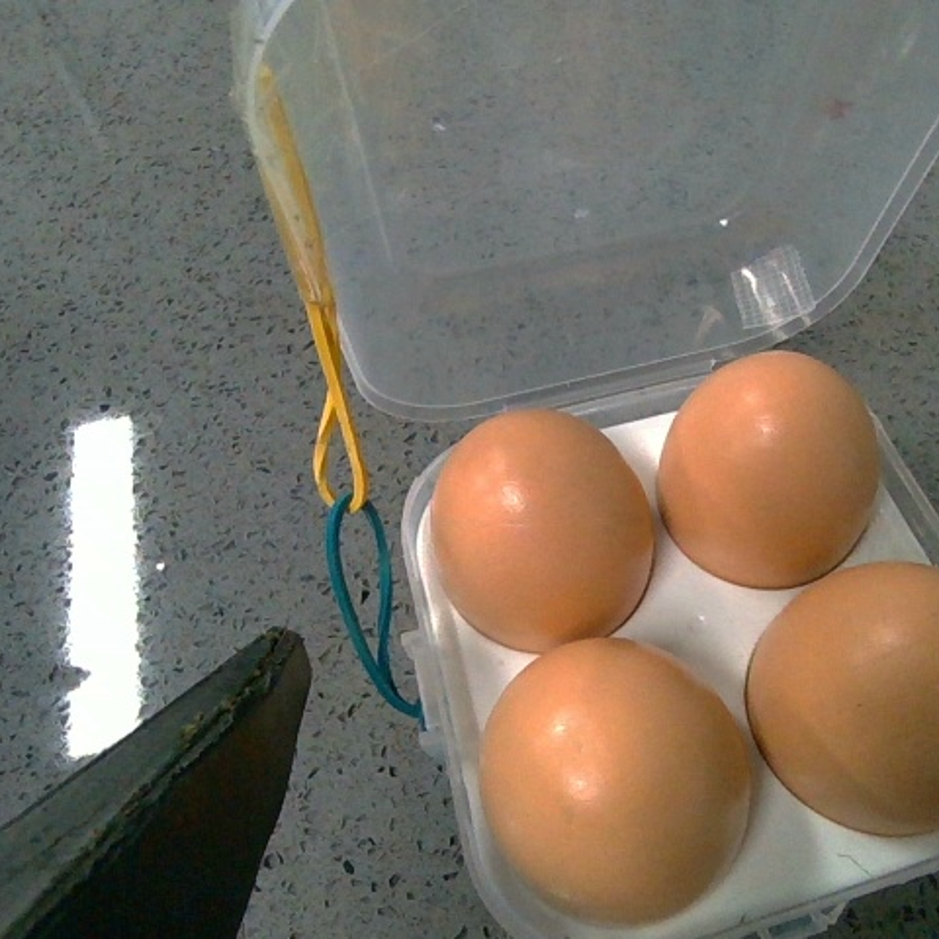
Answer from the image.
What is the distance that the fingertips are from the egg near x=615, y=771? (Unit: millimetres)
18 millimeters
